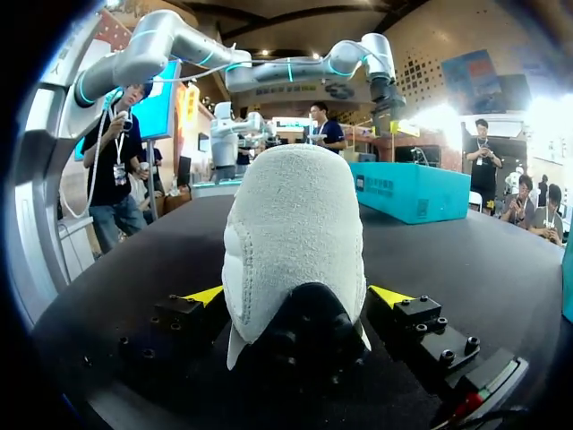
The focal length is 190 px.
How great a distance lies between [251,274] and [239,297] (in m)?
0.014

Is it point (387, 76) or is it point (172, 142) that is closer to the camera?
point (387, 76)

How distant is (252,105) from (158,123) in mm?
5979

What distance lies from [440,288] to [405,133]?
6.686 m

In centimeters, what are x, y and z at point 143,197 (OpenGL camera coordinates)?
(-178.4, 26.3, -160.9)

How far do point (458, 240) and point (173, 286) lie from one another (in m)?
0.480

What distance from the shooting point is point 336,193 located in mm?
61

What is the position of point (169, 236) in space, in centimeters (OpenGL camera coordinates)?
(-26.2, -3.2, -31.6)

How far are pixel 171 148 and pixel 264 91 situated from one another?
3.930 m

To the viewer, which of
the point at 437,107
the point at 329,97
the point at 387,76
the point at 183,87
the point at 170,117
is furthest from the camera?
the point at 329,97

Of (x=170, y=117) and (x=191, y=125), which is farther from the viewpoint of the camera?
(x=191, y=125)

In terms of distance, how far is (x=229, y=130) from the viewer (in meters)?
1.452

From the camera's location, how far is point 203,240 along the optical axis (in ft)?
0.995

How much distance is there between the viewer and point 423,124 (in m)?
4.357

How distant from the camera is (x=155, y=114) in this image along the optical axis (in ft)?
2.978

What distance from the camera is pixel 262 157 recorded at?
6.1cm

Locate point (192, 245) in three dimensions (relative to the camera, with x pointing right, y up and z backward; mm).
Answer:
(-179, -43, -280)

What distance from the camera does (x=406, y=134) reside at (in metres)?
5.103

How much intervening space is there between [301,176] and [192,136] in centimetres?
542.5

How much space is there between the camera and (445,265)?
0.202 meters

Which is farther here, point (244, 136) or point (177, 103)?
point (177, 103)

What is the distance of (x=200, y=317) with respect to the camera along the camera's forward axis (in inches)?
2.86

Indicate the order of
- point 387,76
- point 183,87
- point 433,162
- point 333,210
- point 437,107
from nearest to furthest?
point 333,210, point 387,76, point 183,87, point 437,107, point 433,162
